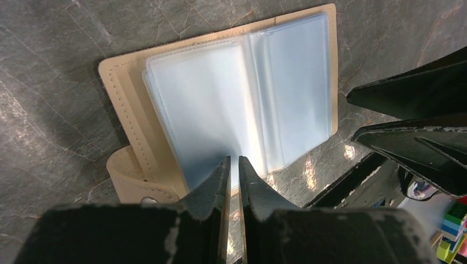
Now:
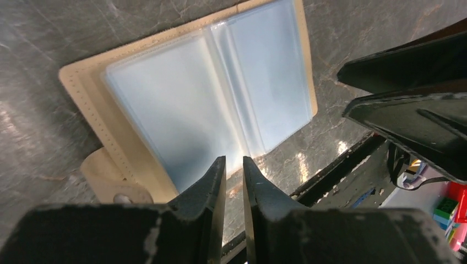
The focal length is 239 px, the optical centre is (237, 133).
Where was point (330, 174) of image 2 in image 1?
[337, 187]
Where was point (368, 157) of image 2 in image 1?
[378, 168]
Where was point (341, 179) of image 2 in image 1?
[350, 192]
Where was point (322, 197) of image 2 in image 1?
hidden
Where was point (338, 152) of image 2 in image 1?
[348, 165]
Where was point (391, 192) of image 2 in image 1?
[400, 201]
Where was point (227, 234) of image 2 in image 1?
[230, 256]
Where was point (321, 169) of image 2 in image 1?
[329, 184]
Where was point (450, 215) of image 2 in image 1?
[462, 221]
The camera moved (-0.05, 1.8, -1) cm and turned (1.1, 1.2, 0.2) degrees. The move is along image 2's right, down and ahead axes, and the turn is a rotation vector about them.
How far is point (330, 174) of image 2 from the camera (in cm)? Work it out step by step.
Match in image 1: (337, 187)
Lens distortion: small
With the camera's turn undone = (337, 187) rotated by (-1.1, -1.2, -0.2) degrees = (332, 191)
Shift in y = 191 - 174 = 17 px
Pixels from centre = 191 - 133 = 58 px
Depth = (focal length * move down - pixels from centre * move ahead) / shift = (239 * 1.8 - 58 * (-1)) / 17 = (430.2 - (-58)) / 17 = 488.2 / 17 = 28.7 cm
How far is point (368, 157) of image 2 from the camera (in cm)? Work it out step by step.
Match in image 1: (378, 168)
Lens distortion: small
With the camera's turn undone = (378, 168) rotated by (-1.1, -1.2, -0.2) degrees = (372, 172)
Shift in y = 172 - 157 = 15 px
Pixels from centre = 172 - 133 = 39 px
Depth = (focal length * move down - pixels from centre * move ahead) / shift = (239 * 1.8 - 39 * (-1)) / 15 = (430.2 - (-39)) / 15 = 469.2 / 15 = 31.3 cm
